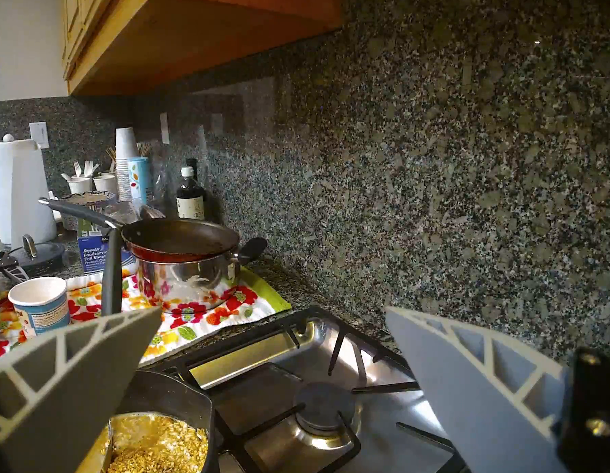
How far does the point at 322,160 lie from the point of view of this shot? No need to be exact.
Around 56 cm.
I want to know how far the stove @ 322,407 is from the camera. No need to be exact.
Around 36 cm.
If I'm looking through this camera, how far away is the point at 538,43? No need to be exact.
Around 29 cm.
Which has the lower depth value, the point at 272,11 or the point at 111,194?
The point at 272,11.
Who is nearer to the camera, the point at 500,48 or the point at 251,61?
The point at 500,48.
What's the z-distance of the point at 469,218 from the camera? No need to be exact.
Around 39 cm.
